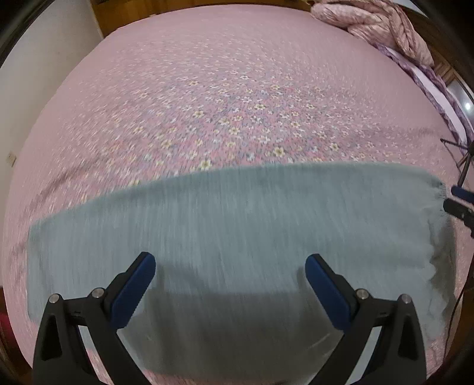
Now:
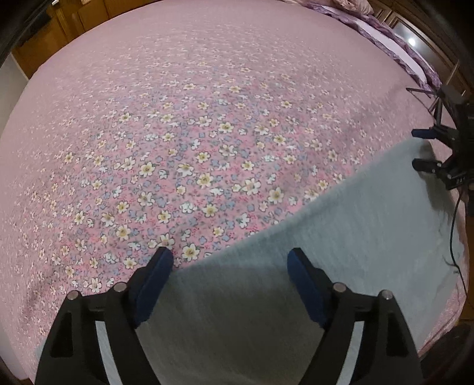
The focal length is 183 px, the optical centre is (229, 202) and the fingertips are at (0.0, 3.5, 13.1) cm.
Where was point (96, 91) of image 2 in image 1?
[175, 61]
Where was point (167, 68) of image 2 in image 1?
[233, 62]
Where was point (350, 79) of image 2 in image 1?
[378, 107]
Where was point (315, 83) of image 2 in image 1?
[342, 100]
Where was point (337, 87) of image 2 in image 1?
[361, 108]
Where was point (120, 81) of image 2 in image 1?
[196, 60]
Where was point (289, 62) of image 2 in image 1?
[327, 81]
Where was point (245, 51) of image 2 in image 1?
[295, 65]
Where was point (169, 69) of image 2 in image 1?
[234, 62]
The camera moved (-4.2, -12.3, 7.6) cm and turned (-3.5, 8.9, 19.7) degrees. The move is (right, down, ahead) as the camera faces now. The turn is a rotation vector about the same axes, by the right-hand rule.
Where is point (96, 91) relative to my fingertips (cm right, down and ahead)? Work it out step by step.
Same point in image 1: (175, 61)
Lens distortion: too large to triangulate
Estimated depth: about 13.7 cm
Right of the camera: about -15.3 cm
Down from the camera: about -12.8 cm
From the fingertips = (right, down, depth) - fingertips = (-15.3, -12.8, 13.7) - (0.0, 3.5, 13.1) = (-15.3, -16.3, 0.6) cm
Would the fingertips close on that exact spot? no
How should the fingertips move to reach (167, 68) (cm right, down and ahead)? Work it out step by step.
Same point in image 1: (233, 62)
Lens distortion: too large to triangulate
Estimated depth: about 14.2 cm
Right of the camera: about -6.4 cm
Down from the camera: about -13.8 cm
From the fingertips = (right, down, depth) - fingertips = (-6.4, -13.8, 14.2) - (0.0, 3.5, 13.1) = (-6.4, -17.3, 1.1) cm
Would the fingertips close on that exact spot? no
